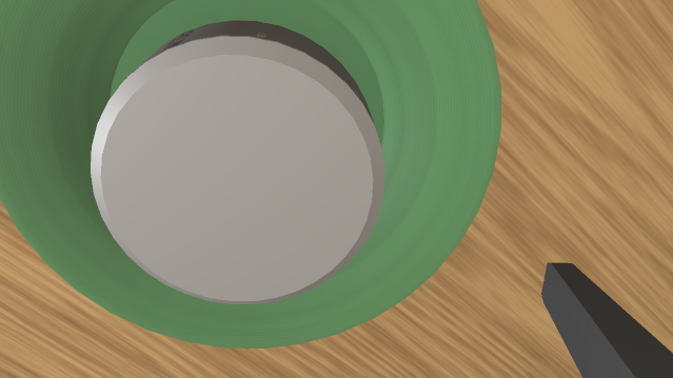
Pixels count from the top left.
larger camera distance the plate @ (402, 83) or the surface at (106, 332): The surface at (106, 332).
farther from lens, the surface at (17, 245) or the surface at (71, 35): The surface at (17, 245).
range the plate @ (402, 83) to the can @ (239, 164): 6cm.
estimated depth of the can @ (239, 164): 17cm.
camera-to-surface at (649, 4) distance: 20cm.
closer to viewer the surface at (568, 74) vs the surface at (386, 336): The surface at (568, 74).
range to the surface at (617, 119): 21cm.
